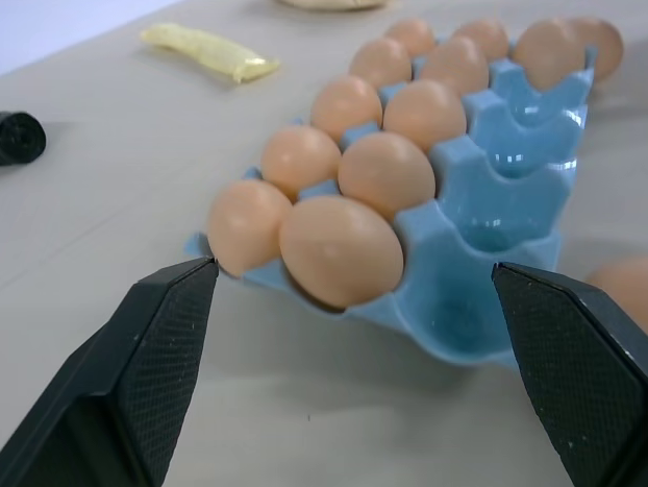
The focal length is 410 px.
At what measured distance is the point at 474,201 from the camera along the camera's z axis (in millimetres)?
175

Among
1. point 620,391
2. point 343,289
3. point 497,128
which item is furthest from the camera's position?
point 497,128

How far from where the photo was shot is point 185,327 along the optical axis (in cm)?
8.0

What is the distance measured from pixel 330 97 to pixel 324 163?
52 mm

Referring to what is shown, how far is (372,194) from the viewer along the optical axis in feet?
0.543

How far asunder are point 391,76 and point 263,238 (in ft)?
0.472

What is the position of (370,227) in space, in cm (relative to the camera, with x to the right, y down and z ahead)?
(1.6, -0.5, 14.3)

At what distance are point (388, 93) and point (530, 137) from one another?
0.080 m

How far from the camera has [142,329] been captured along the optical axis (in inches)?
2.56

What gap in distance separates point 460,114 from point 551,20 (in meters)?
0.110

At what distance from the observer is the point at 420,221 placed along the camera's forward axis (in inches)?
5.95

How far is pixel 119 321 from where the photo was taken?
6.7cm

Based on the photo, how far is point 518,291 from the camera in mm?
91

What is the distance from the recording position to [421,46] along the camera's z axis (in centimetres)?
27.5

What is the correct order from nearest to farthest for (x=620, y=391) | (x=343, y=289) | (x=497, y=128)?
(x=620, y=391) → (x=343, y=289) → (x=497, y=128)

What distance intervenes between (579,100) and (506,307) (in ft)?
0.617

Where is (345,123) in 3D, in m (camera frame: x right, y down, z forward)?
(0.011, -0.063, 0.216)

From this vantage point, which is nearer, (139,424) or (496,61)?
(139,424)

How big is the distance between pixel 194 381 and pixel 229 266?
0.087 meters

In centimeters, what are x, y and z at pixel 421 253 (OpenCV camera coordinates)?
(3.4, 0.4, 14.5)

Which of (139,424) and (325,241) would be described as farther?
(325,241)

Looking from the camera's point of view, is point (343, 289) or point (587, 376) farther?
point (343, 289)

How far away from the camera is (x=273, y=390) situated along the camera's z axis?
5.98 inches
